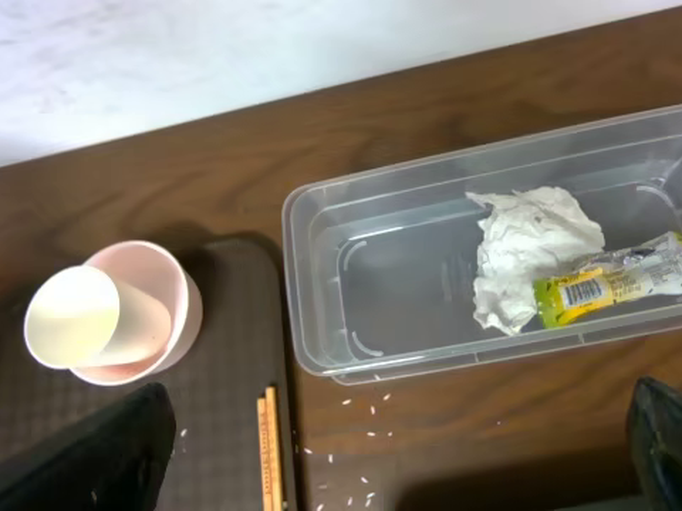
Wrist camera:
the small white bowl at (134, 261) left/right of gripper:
left
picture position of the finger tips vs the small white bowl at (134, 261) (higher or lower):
lower
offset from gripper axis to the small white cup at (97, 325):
left 21.7 centimetres, then down 11.7 centimetres
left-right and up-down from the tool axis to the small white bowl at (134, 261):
left 22.6 centimetres, then down 10.1 centimetres
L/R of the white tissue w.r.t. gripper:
right
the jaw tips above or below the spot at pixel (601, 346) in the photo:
below
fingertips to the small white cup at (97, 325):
32.4 centimetres
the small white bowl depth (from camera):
39.9 centimetres
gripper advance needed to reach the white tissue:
26.7 centimetres
